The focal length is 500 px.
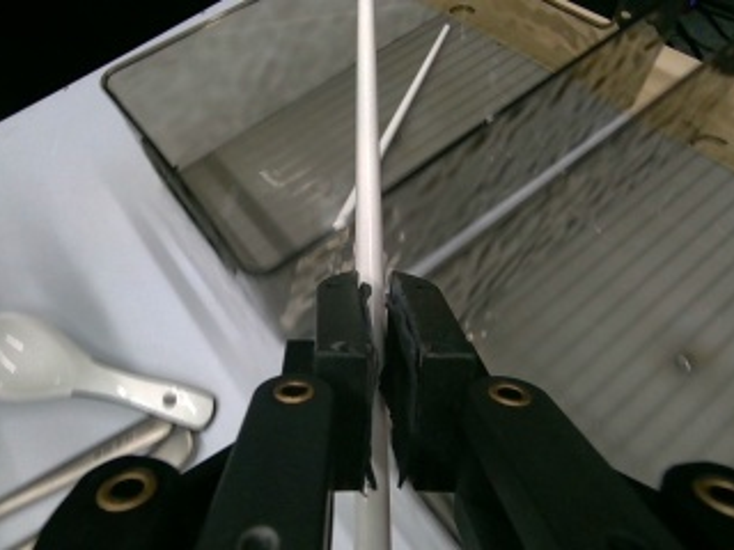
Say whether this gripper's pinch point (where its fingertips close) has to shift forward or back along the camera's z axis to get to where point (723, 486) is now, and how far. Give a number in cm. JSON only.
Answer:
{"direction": "back", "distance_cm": 5.6}

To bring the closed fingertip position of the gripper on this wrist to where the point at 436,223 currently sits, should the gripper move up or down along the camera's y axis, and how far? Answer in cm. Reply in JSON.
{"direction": "up", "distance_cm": 3.1}

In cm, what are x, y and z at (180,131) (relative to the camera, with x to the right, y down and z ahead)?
(-11.2, -8.6, 29.0)

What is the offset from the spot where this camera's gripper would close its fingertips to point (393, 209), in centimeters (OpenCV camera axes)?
(1.1, -3.3, 8.9)

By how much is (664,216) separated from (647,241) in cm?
1.9

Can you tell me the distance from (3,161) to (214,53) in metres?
0.18

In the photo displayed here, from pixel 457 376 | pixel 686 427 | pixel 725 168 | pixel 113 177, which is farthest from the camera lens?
pixel 113 177

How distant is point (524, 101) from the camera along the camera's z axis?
21.4 cm

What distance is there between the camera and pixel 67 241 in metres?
0.29

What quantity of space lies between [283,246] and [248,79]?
11.0 centimetres

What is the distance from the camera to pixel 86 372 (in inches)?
9.09

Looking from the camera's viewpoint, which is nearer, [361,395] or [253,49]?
[361,395]

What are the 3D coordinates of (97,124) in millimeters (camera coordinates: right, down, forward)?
(-192, -107, 338)

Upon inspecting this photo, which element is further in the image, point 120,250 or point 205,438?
point 120,250

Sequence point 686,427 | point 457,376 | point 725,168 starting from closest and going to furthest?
point 457,376 → point 686,427 → point 725,168

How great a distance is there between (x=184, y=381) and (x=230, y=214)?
101mm

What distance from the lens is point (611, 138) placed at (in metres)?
0.20

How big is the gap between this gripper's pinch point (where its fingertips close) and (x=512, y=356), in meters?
0.14

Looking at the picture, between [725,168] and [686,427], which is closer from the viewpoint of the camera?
[686,427]

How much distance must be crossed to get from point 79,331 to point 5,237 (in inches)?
3.77

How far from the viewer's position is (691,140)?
291 mm

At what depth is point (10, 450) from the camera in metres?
0.23

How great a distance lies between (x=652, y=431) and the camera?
0.704 ft

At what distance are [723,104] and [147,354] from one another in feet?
1.08

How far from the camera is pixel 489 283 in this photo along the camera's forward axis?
0.768ft

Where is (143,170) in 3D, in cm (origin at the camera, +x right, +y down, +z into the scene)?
(-14.6, -6.8, 31.3)

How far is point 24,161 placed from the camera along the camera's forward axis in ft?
1.07
